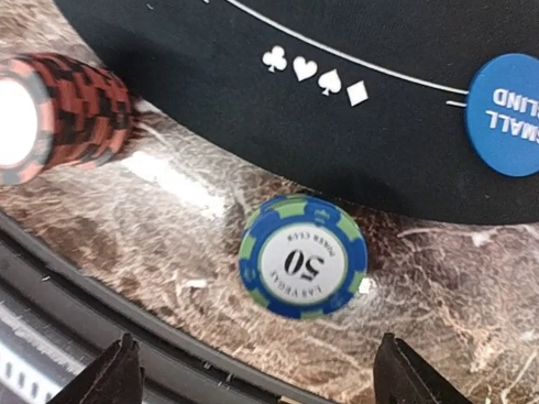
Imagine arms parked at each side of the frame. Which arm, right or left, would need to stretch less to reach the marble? Right.
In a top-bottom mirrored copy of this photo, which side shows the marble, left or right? Right.
